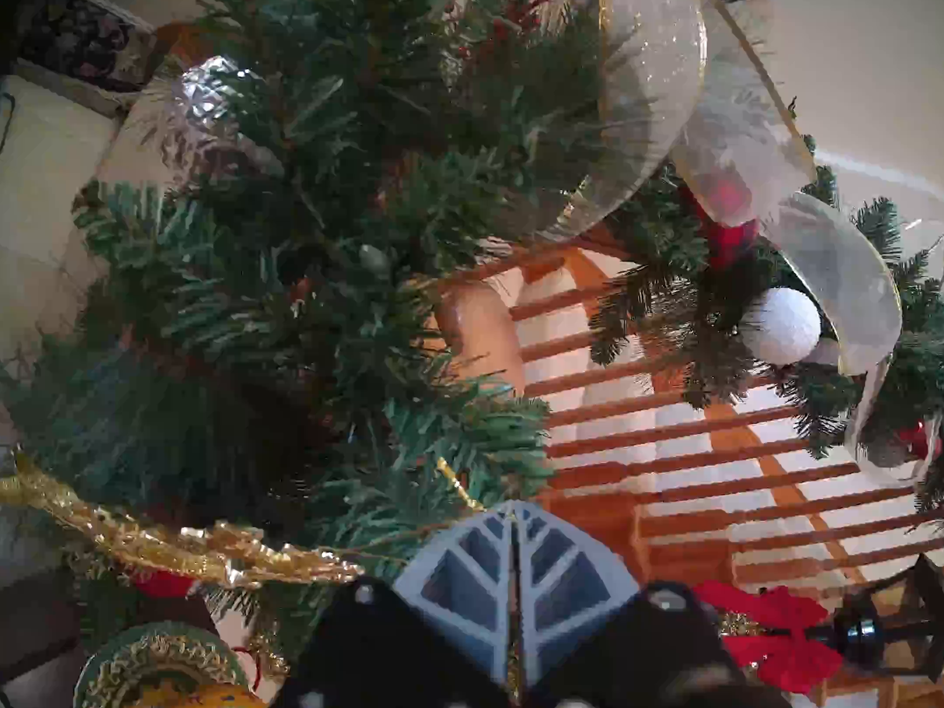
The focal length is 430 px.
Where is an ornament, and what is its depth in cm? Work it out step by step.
Pixel: (780, 326)
Opposite edges: (755, 301), (808, 353)
Size in the image = √((808 − 755)² + (353 − 301)²) = 74 px
True size ≈ 6.5 cm
Distance from the camera = focal length × true size / size in the image = 430 × 6.5 / 74 = 37.8 cm
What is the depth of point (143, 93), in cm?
93.9
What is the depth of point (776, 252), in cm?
32.3
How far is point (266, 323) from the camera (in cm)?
16.6
